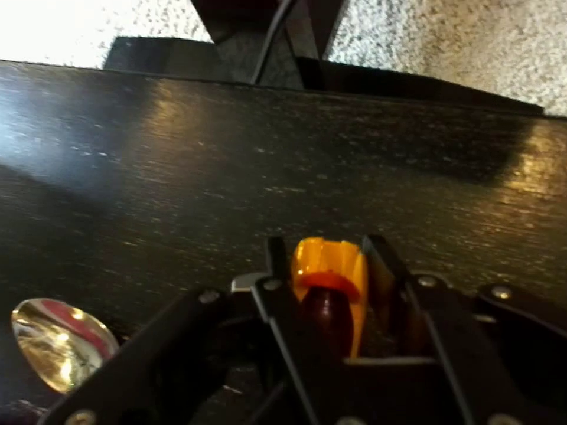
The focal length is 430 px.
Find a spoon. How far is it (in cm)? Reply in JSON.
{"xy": [62, 345], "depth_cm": 23.0}
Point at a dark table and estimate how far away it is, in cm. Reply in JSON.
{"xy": [198, 177], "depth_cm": 25.9}
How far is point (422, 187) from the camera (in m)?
0.22
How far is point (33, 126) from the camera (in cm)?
30.8
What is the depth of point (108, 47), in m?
0.86
